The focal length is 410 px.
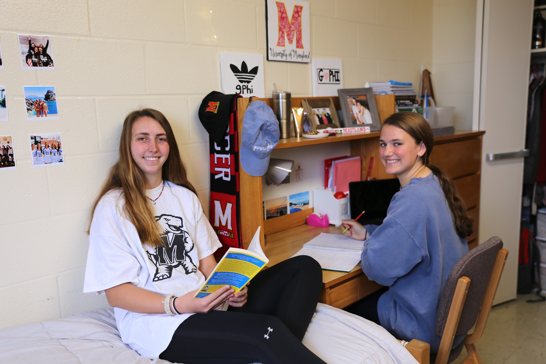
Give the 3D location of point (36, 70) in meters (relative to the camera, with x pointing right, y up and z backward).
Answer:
(-0.83, 0.39, -1.44)

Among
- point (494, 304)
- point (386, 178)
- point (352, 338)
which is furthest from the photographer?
point (494, 304)

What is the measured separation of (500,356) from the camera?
2400 millimetres

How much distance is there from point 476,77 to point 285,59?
4.56ft

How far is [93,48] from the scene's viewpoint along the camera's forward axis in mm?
1550

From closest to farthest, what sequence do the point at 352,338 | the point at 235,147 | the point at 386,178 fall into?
1. the point at 352,338
2. the point at 235,147
3. the point at 386,178

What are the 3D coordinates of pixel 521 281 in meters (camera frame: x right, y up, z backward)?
(1.93, -0.77, -3.16)

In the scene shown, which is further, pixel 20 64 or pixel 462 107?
pixel 462 107

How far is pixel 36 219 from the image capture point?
1489 millimetres

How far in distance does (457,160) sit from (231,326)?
193 cm

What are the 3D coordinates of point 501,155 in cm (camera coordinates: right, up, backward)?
(160, 19, -286)

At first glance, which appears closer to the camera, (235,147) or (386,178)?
(235,147)

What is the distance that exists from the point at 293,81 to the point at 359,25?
70 centimetres

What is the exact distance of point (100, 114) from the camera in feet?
5.24

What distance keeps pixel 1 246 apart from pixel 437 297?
157cm

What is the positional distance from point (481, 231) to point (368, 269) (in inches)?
68.0

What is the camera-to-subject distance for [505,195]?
296 cm

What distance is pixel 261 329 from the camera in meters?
1.30

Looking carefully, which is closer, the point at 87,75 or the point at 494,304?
the point at 87,75

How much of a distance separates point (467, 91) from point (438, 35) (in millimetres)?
500

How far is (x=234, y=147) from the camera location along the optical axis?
5.79ft

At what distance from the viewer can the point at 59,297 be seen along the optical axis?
157 cm

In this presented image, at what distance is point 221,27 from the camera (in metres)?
1.90
